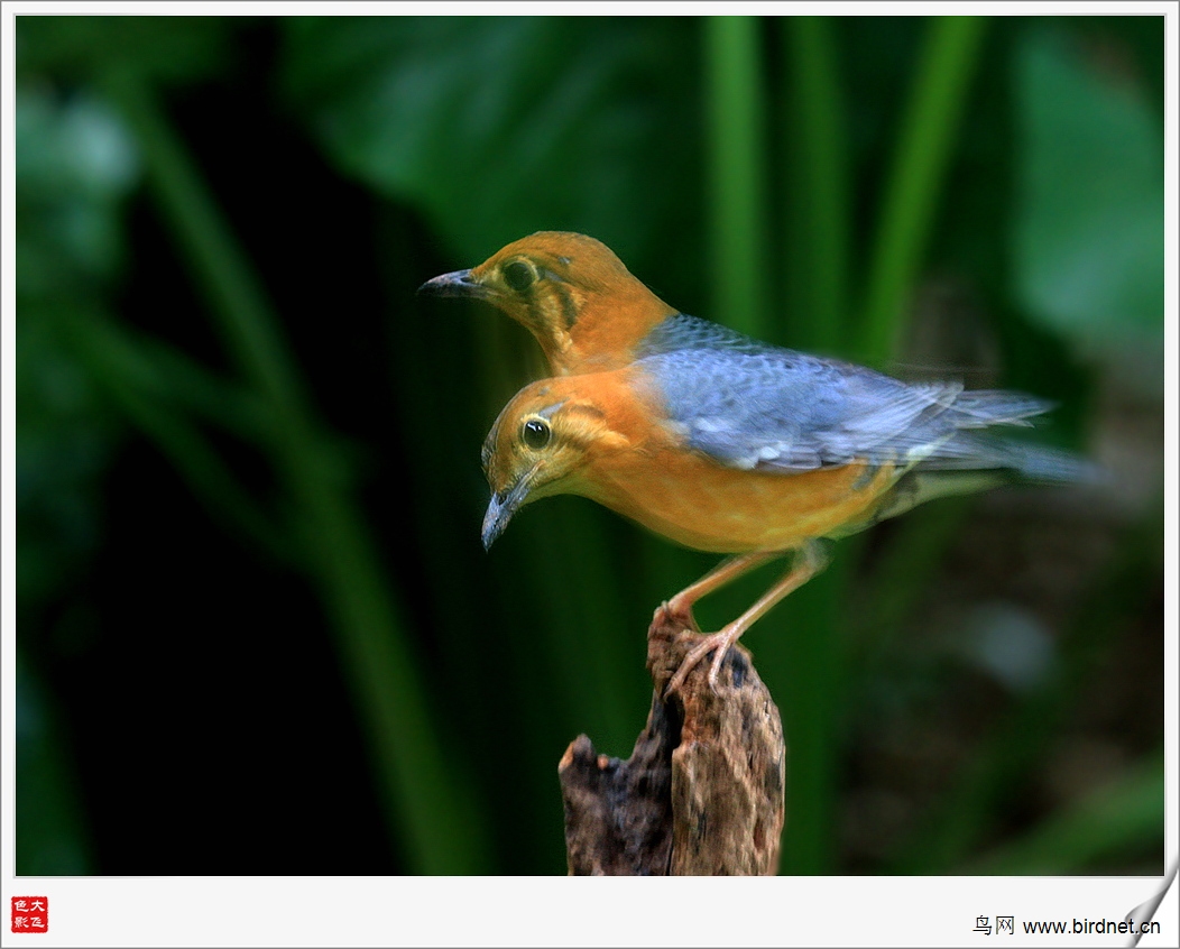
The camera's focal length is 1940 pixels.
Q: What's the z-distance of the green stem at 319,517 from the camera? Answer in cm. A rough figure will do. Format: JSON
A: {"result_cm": 85}
